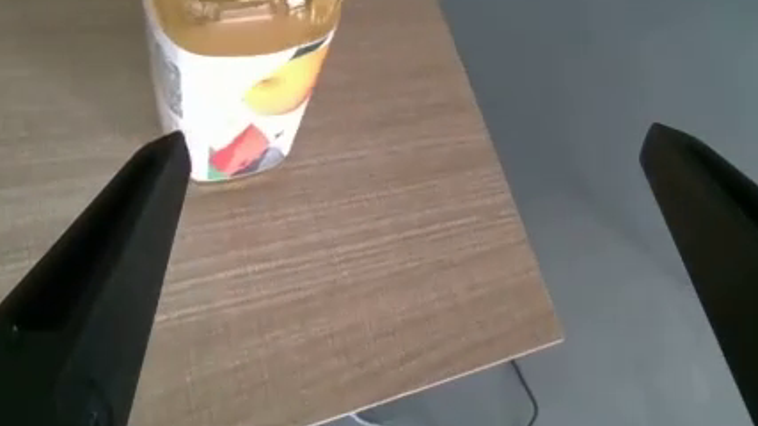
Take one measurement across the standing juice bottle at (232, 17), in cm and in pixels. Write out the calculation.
Physical span ~ 5.9 cm
Edges: (148, 26), (341, 6)
Span in the image = sqrt((341 - 148)**2 + (26 - 6)**2) = 194 px
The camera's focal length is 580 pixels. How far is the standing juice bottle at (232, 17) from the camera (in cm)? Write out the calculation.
Distance = focal length * physical span / span in the image = 580 * 5.9 / 194 = 17.6 cm
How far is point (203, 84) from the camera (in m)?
0.191
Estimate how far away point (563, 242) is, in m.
1.221
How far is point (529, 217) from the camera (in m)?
1.227
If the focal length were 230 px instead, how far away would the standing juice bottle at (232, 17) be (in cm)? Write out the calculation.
Distance = focal length * physical span / span in the image = 230 * 5.9 / 194 = 7.0 cm
